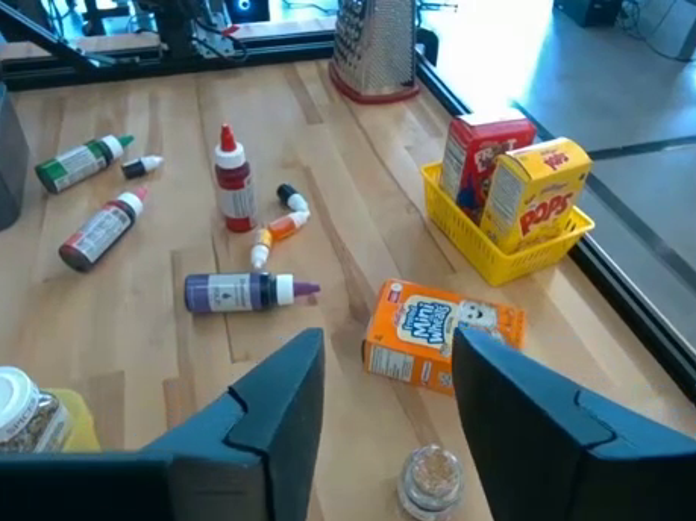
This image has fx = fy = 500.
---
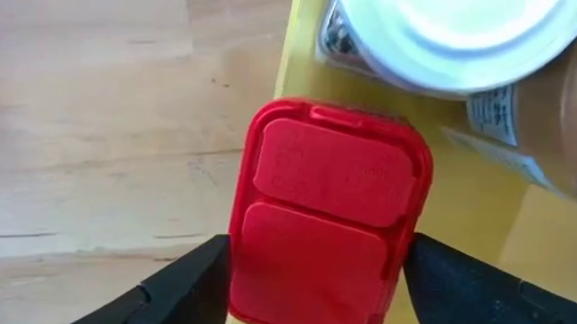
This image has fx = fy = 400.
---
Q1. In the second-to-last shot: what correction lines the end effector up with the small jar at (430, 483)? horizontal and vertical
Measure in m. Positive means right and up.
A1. [0.037, -0.174]

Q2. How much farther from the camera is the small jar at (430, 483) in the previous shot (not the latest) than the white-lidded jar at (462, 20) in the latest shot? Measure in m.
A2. 0.235

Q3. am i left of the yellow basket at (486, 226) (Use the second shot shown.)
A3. Yes.

